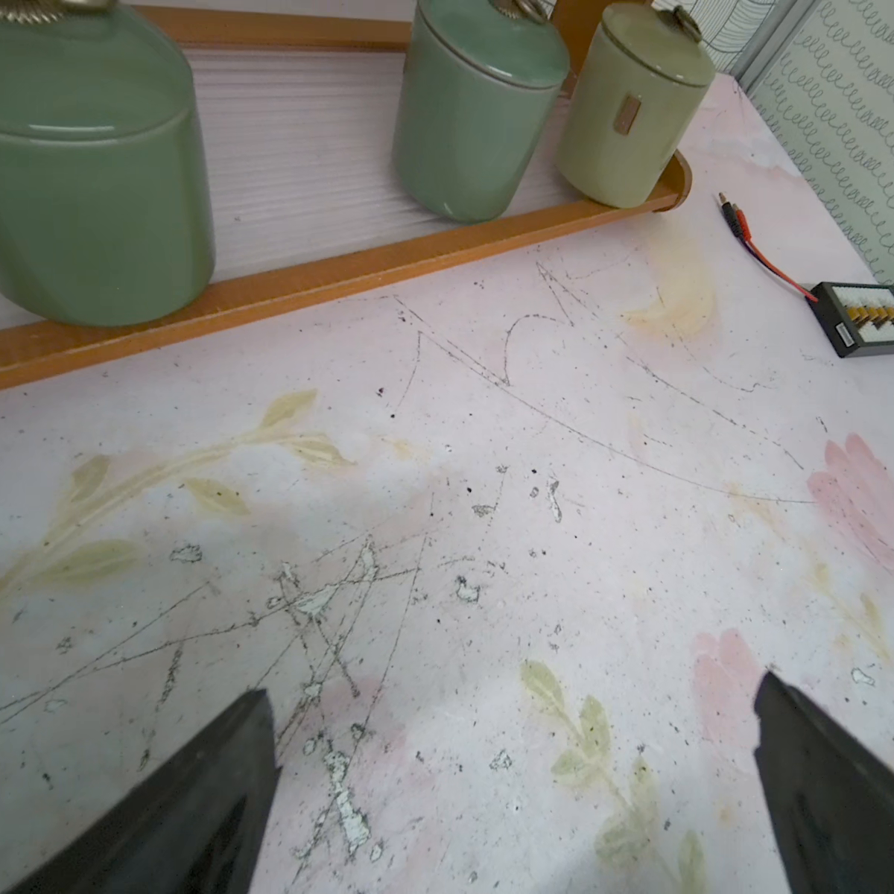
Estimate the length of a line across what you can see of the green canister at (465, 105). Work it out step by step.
Real size ≈ 7.6 cm
Endpoints: (401, 95), (546, 118)
Size in the image = √((546 − 401)² + (118 − 95)²) = 147 px
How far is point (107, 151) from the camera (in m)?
0.14
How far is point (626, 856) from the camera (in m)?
0.21
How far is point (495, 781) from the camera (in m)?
0.20
